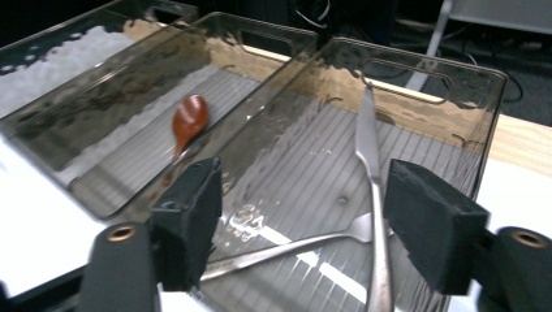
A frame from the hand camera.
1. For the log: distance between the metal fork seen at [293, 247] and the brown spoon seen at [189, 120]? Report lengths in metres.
About 0.180 meters, straight-line.
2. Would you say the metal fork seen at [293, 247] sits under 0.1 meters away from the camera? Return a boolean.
false
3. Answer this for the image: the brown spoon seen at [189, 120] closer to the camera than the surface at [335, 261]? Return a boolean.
false
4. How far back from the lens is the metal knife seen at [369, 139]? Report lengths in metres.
Somewhere near 0.281 meters.
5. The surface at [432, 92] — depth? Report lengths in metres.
The surface at [432, 92] sits about 0.270 meters away.
